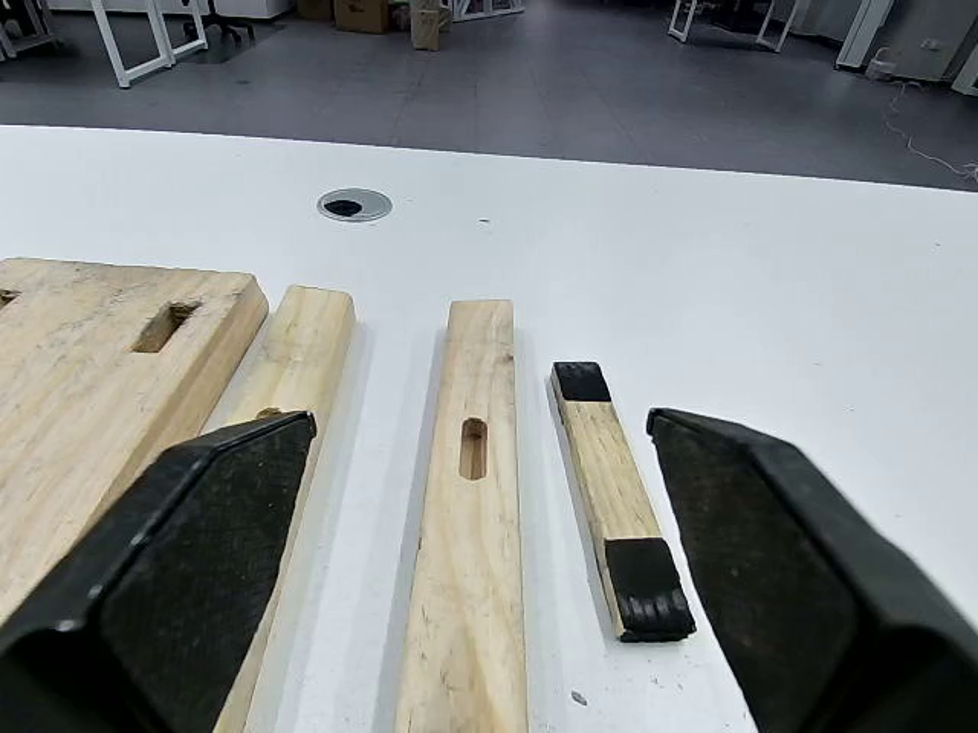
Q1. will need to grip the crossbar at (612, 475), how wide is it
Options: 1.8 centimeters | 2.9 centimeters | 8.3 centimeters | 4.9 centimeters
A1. 2.9 centimeters

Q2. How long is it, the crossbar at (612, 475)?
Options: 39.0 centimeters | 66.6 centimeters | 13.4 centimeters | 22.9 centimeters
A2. 13.4 centimeters

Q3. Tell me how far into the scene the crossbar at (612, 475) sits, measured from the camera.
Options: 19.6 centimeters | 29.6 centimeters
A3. 19.6 centimeters

